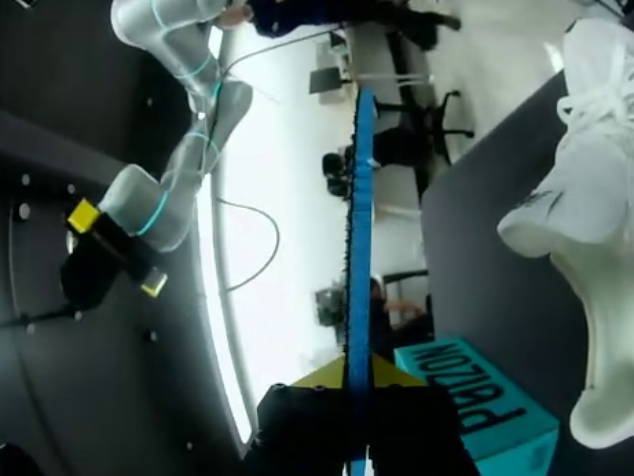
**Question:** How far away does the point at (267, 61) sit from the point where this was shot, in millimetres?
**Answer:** 3387

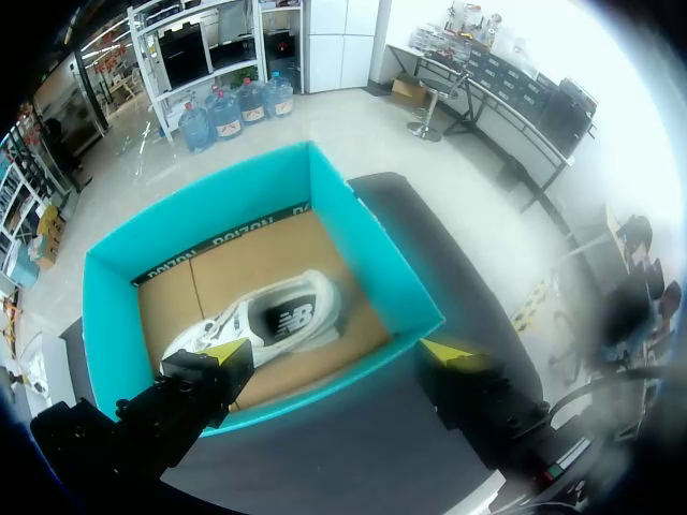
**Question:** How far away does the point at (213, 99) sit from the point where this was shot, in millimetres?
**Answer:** 1426

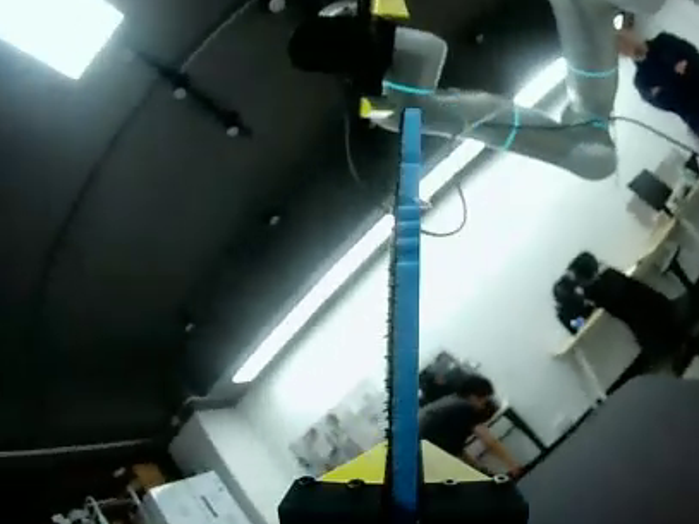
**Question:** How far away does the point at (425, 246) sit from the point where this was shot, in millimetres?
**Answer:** 3375

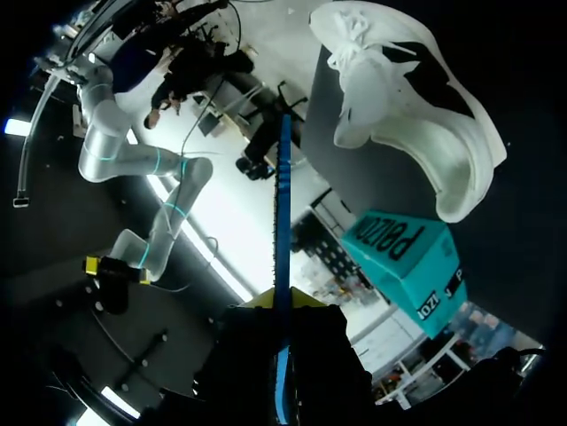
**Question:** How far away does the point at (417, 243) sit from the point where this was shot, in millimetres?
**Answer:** 311

